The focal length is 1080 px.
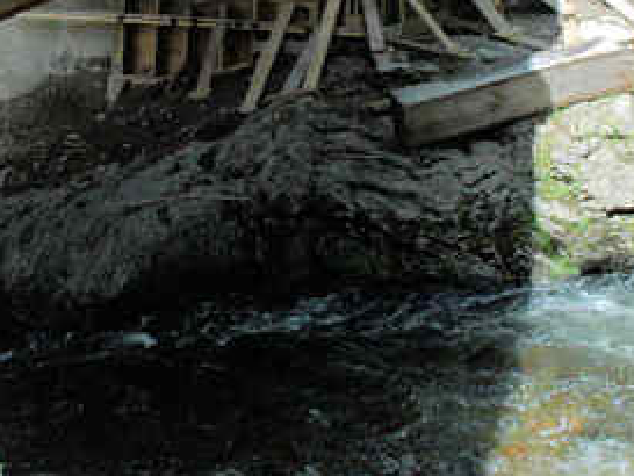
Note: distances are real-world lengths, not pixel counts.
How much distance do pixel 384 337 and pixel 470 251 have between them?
1.19m

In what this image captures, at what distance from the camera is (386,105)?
9886 millimetres

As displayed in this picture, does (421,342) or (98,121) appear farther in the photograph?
(98,121)

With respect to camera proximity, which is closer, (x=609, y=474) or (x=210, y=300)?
(x=609, y=474)

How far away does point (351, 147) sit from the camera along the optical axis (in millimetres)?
9374

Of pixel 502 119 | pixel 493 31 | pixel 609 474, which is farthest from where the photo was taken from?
pixel 493 31

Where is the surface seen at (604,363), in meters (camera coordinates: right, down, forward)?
(1.98, 0.85, 7.72)

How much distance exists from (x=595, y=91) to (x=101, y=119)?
4994mm

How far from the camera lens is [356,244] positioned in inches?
347

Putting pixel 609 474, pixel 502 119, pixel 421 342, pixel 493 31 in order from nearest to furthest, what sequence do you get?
pixel 609 474 → pixel 421 342 → pixel 502 119 → pixel 493 31

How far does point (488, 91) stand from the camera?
9540mm

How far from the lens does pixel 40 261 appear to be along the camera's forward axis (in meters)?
8.61

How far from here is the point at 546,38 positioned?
11434 mm

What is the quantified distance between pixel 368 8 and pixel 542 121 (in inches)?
97.8

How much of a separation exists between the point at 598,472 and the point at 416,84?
467 cm

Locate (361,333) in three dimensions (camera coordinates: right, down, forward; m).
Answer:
(0.32, 0.70, 8.26)

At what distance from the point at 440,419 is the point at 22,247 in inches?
146

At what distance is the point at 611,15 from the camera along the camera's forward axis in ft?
38.8

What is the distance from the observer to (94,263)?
853 centimetres

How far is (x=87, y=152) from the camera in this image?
10541 millimetres

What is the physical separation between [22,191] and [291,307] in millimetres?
2958

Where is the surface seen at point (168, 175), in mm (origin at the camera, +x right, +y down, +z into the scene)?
(-1289, -543, 9290)

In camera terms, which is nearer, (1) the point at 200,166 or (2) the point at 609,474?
(2) the point at 609,474
